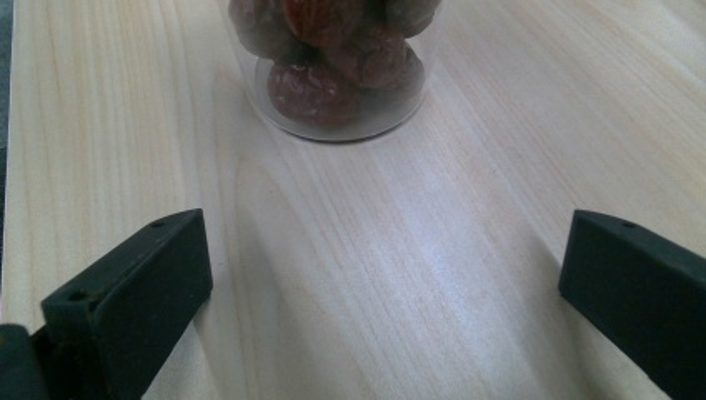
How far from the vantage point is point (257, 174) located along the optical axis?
11.2 cm

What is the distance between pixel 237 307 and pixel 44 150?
0.086m

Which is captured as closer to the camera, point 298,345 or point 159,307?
point 159,307

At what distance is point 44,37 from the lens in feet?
0.459

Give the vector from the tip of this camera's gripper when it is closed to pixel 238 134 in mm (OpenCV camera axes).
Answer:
(-46, -30, 6)

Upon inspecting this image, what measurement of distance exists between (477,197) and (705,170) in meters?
0.073

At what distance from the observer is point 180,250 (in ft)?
0.241

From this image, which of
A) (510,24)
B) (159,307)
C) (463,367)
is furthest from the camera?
(510,24)

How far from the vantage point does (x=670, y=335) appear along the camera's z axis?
61 mm

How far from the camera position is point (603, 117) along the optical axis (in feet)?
0.399

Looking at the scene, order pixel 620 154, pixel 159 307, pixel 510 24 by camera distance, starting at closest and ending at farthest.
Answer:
pixel 159 307 < pixel 620 154 < pixel 510 24

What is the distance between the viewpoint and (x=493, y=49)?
0.137 meters

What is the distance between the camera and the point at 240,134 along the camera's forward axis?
0.119m

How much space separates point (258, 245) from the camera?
0.102 metres

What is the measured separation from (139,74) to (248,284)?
0.092m

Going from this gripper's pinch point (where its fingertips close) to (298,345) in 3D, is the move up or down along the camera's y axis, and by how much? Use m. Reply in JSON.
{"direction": "down", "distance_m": 0.028}

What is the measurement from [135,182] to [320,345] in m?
0.075

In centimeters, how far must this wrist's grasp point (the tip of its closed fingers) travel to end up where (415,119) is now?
3.9

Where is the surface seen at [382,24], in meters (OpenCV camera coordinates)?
(0.008, -0.044, 0.089)

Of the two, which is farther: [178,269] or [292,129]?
[292,129]

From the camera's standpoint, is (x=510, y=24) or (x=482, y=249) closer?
(x=482, y=249)

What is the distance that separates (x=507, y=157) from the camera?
0.376ft

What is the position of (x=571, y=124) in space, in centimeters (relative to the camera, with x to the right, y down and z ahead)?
(7.4, -2.6, 12.0)

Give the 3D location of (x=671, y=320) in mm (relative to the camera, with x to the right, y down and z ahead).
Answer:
(54, 20, 60)

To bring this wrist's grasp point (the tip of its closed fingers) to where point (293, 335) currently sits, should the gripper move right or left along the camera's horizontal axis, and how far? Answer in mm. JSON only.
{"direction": "left", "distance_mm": 24}

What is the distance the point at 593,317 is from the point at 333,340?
0.058 m

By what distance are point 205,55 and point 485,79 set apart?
104mm
